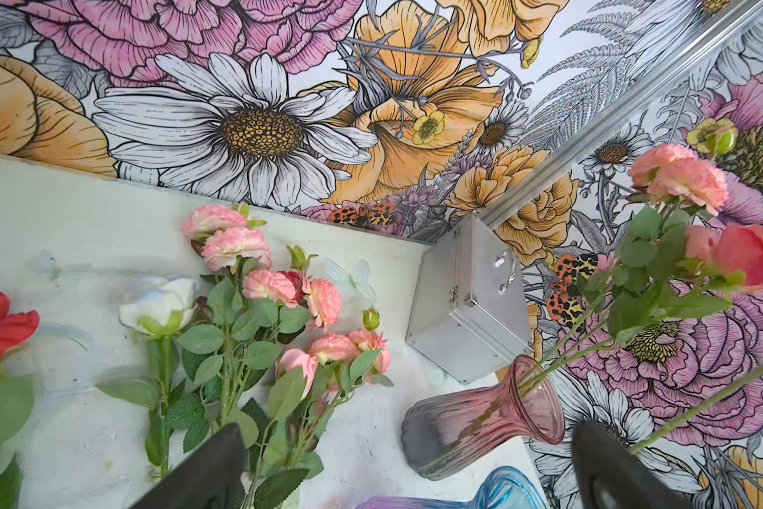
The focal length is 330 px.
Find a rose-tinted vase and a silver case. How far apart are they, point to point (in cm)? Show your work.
Rose-tinted vase: pixel (457, 426), depth ≈ 45.4 cm
Silver case: pixel (470, 332), depth ≈ 57.0 cm
Offset across the image ≈ 10.1 cm
Depth offset = 57.0 − 45.4 = 11.6 cm
Distance = √(offset across the image² + depth offset²) = √(10.1² + 11.6²) = 15.4 cm
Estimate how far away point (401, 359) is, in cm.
58.8
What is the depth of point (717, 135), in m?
0.429
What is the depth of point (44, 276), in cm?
32.9
